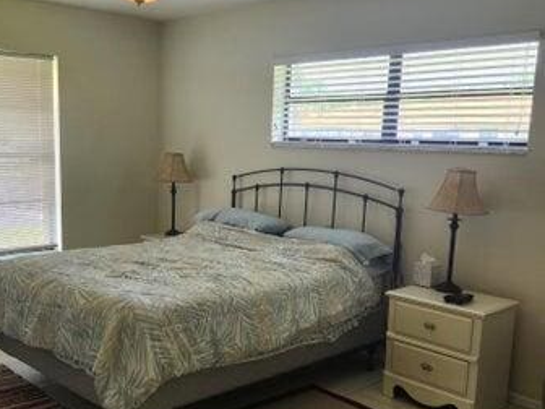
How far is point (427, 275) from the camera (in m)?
3.500
